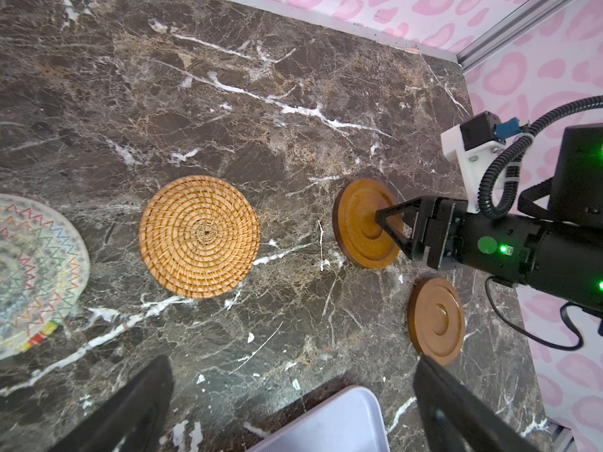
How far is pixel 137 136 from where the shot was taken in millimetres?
221

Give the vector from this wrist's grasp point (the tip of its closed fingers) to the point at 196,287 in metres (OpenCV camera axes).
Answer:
(-0.089, 0.000, 0.128)

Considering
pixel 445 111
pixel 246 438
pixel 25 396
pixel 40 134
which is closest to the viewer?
pixel 25 396

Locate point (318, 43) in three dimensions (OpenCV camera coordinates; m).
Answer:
(0.023, -0.231, 0.344)

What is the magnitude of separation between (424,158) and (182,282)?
393 mm

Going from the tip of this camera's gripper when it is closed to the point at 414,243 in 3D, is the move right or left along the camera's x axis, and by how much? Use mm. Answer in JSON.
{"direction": "right", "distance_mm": 124}

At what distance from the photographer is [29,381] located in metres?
0.167

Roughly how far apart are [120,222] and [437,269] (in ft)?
0.957

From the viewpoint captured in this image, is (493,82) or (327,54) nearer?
(327,54)

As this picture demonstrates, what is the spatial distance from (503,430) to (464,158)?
0.256m

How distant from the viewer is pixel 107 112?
0.697 feet

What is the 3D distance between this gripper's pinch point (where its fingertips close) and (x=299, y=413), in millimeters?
206

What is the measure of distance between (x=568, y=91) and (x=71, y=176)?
72.1cm

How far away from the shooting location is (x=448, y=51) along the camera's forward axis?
1.767 ft

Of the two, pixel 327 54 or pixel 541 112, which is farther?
pixel 541 112

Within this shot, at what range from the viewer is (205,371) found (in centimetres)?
22.0

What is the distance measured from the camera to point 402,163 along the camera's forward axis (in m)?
0.390

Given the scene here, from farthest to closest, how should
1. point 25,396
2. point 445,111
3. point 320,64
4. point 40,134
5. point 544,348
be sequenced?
point 544,348
point 445,111
point 320,64
point 40,134
point 25,396

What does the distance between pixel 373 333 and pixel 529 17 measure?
58.1cm

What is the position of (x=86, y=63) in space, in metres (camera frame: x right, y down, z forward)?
(-0.186, -0.132, 0.211)

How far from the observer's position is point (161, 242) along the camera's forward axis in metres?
0.214

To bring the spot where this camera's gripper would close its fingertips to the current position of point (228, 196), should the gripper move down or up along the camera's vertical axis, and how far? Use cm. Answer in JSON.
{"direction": "up", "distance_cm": 7.8}

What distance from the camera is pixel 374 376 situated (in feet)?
1.008

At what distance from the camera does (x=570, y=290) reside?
0.197m

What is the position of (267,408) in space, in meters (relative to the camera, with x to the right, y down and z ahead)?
(-0.033, 0.163, 0.241)

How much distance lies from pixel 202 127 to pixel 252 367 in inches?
8.87

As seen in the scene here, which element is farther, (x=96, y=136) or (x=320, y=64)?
(x=320, y=64)
